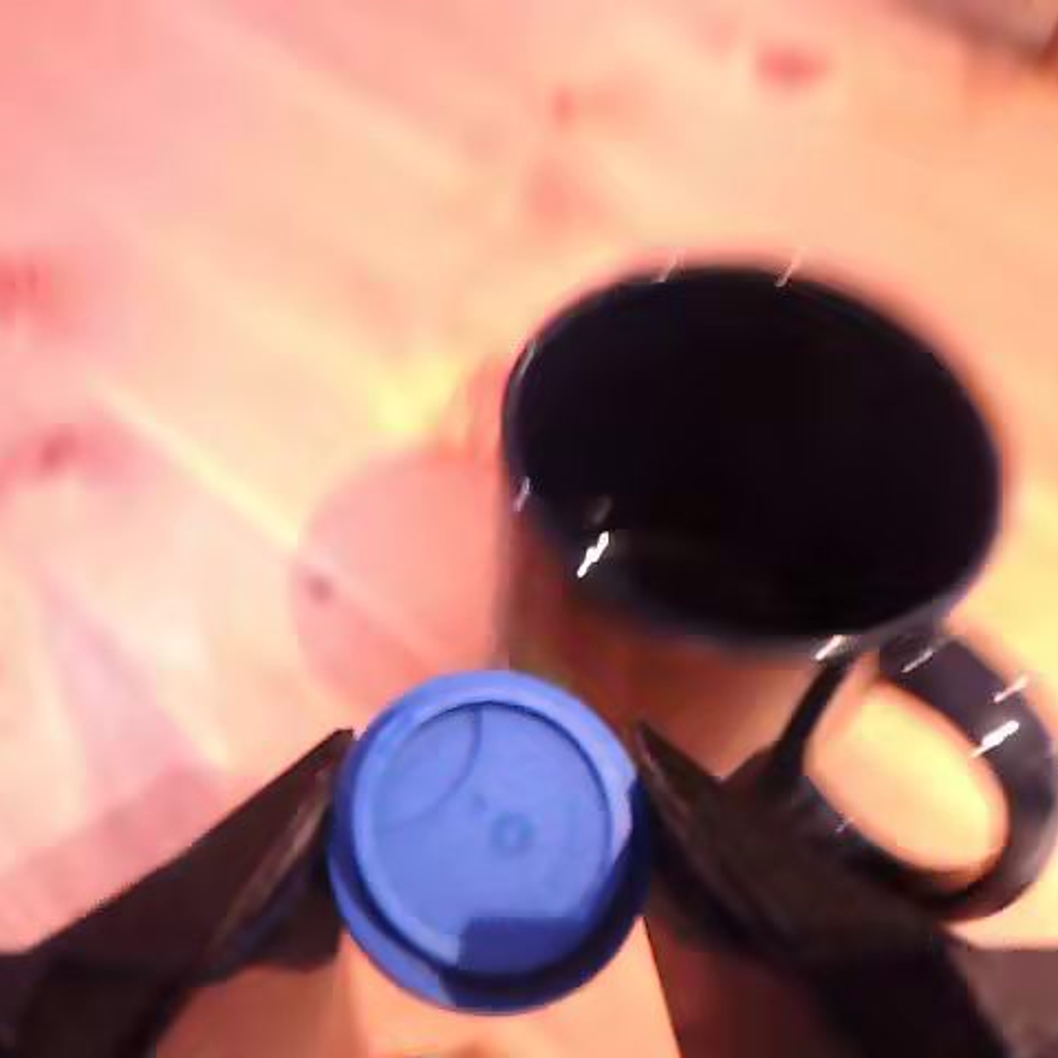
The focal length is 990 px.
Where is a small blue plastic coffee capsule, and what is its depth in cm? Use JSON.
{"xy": [488, 849], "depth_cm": 10.5}
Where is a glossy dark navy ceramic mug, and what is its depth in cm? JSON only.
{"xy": [752, 441], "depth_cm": 21.6}
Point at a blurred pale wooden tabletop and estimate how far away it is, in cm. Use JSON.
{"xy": [65, 331], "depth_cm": 30.4}
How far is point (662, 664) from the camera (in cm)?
15.7
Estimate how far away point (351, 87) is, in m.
0.365
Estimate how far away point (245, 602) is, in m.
0.256
